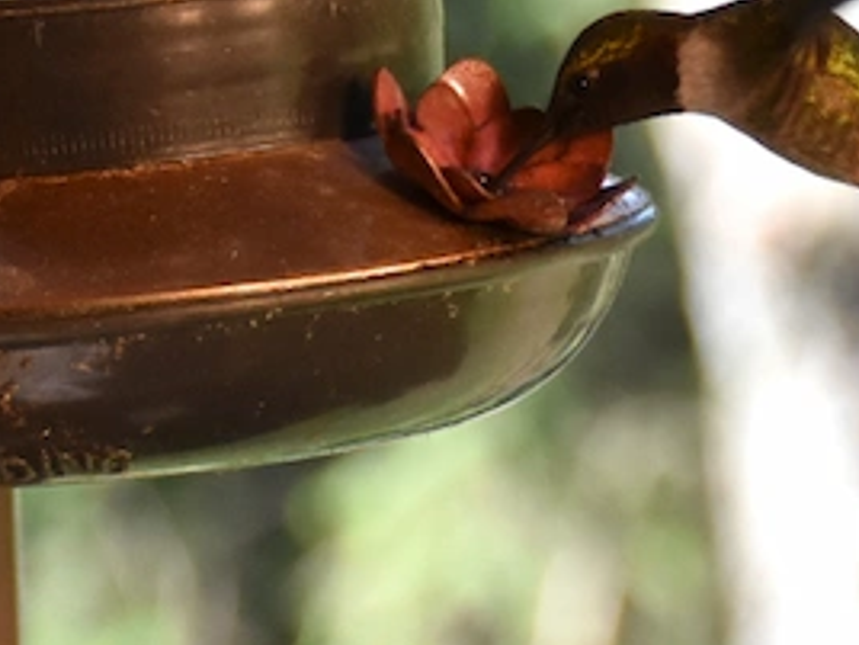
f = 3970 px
Input: What is the longest measurement of the red plastic flower at (492, 155) in centimetres? Leave out the unit.
Output: 3.1
